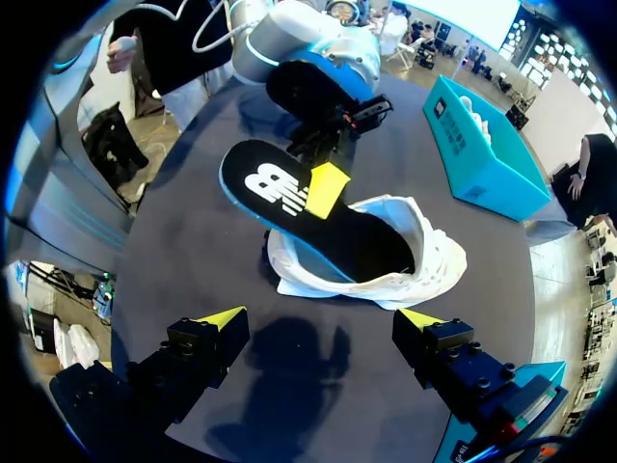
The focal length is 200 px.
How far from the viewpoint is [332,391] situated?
8.63 inches

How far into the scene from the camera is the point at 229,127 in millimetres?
375

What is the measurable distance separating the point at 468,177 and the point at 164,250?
573 millimetres

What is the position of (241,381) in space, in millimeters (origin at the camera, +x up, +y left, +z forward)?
(-198, 110, 210)

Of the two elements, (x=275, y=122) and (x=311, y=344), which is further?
(x=275, y=122)

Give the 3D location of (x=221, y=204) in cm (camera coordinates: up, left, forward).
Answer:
(5.3, 16.6, 30.4)

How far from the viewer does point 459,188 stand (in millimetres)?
344

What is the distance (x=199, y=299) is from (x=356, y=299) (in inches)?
8.94

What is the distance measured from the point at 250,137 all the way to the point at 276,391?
45.0cm

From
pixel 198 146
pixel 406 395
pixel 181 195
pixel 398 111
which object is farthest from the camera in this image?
pixel 398 111

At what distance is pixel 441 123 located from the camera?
0.400m

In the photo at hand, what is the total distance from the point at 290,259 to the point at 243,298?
0.121 metres

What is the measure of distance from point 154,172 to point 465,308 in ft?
6.473

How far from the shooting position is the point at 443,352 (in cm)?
5.8

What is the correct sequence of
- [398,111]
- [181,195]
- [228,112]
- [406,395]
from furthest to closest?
1. [398,111]
2. [228,112]
3. [181,195]
4. [406,395]

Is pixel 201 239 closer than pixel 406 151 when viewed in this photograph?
Yes

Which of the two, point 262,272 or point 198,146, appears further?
point 198,146

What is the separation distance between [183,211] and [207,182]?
68 millimetres

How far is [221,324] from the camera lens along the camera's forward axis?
0.254ft

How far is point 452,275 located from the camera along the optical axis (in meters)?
0.237

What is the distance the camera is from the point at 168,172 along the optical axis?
31.8 centimetres

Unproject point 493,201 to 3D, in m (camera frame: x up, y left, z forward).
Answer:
(0.082, -0.390, 0.336)

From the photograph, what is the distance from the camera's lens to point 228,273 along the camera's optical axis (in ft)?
0.872
